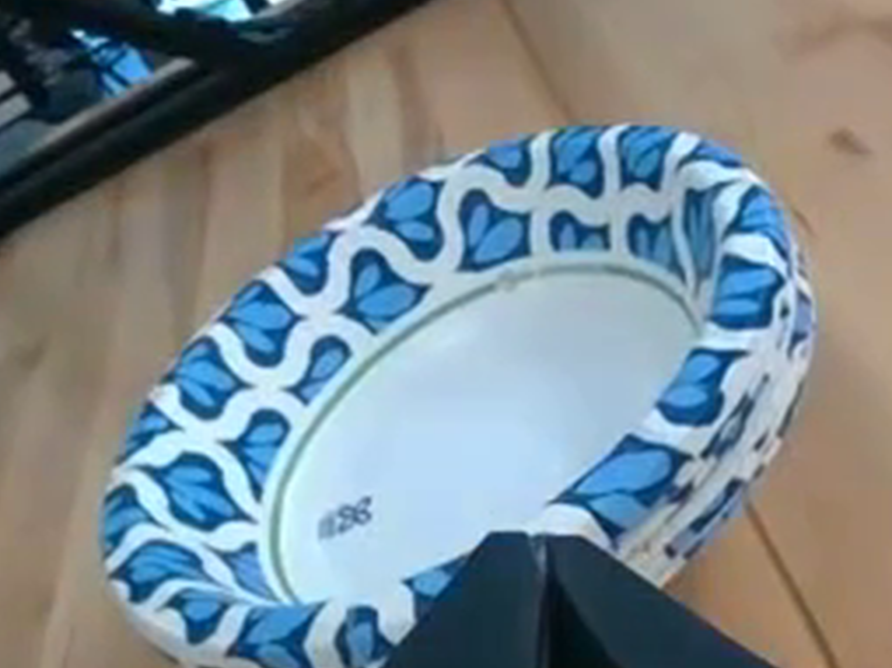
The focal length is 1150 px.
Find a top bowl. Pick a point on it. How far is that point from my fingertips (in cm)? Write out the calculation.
Where the fingertips would meet: pixel (570, 582), depth ~ 10.9 cm
Top bowl: pixel (512, 358), depth ~ 33.3 cm
Forward = object depth - fingertip depth = 33.3 - 10.9 = 22.4 cm
Right of the fingertips ~ 0.5 cm
Down from the fingertips ~ -2.7 cm
Total distance = sqrt(forward**2 + right**2 + down**2) = sqrt(22.4**2 + 0.5**2 + (-2.7)**2) = 22.6 cm
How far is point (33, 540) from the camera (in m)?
0.430
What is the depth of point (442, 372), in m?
0.343
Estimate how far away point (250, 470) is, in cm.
32.2
